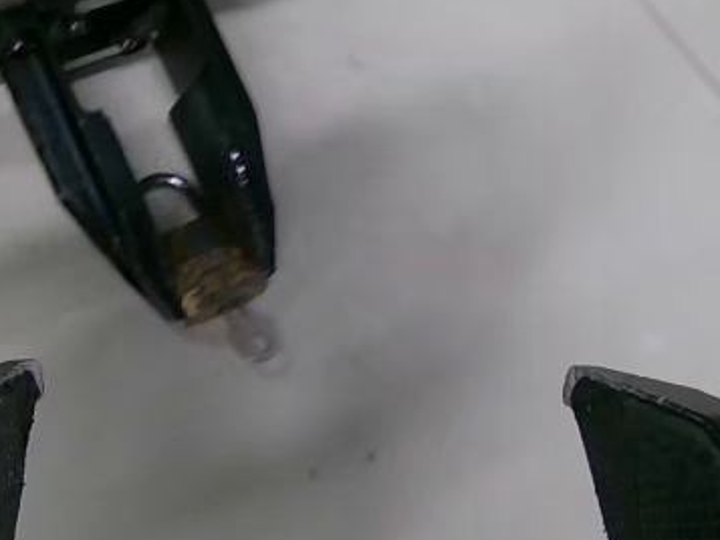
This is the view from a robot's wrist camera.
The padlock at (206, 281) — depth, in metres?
In this image, the depth of the padlock at (206, 281) is roughly 0.191 metres.

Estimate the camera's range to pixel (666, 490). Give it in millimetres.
The camera is separated from pixel (666, 490) by 84 millimetres.

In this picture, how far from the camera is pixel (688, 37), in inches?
Along the camera's viewing axis, pixel (688, 37) is 12.8 inches out.

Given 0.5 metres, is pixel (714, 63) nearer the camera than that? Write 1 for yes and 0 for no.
1

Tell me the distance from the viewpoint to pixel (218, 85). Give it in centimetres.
From where the picture was taken, pixel (218, 85) is about 19.9 centimetres away.

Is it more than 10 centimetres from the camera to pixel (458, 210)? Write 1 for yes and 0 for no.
1

